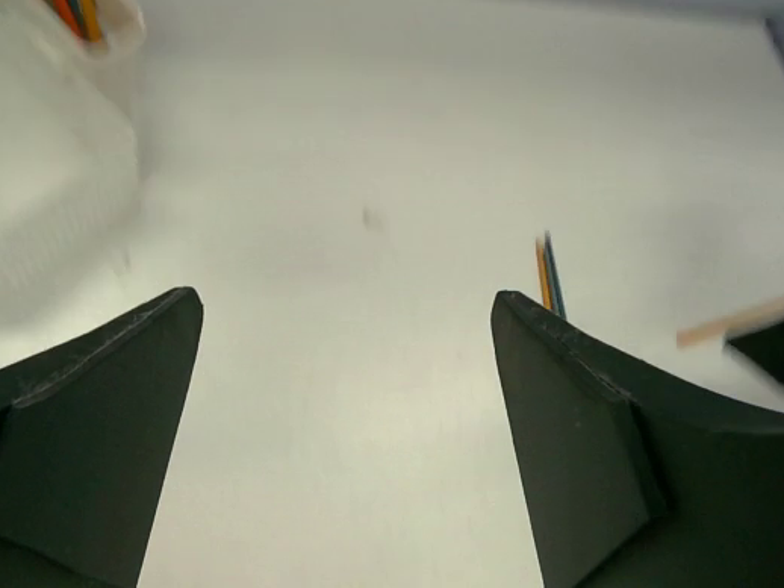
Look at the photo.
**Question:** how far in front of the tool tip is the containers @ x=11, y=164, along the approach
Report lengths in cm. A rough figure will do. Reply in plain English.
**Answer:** In the pointing direction, the distance still to close between the jaws and the containers @ x=11, y=164 is 22 centimeters.

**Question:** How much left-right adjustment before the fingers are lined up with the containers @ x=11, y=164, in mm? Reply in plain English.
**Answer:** The left/right gap between the gripper fingers and the containers @ x=11, y=164 measures 252 millimeters to the left.

